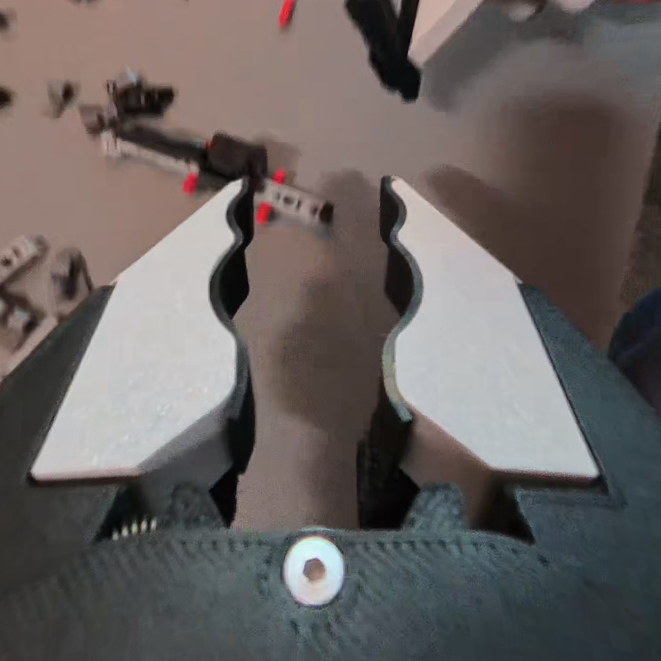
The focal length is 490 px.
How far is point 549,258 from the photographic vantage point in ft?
0.69

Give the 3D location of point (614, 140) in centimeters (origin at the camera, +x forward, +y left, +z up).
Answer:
(21.9, -13.4, 9.1)

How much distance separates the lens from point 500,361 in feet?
0.26

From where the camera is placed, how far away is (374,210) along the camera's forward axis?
0.20 m

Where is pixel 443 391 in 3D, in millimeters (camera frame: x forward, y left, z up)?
(76, -17, -8)

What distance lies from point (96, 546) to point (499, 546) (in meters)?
0.04

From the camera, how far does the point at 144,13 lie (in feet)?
0.66

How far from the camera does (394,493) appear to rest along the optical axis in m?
0.20

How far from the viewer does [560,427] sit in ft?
0.24

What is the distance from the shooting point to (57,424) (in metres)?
0.07

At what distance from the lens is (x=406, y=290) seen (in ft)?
0.33

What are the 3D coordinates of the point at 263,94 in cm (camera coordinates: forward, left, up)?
(20.3, 3.1, 10.9)

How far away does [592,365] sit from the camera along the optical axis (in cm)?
8.0
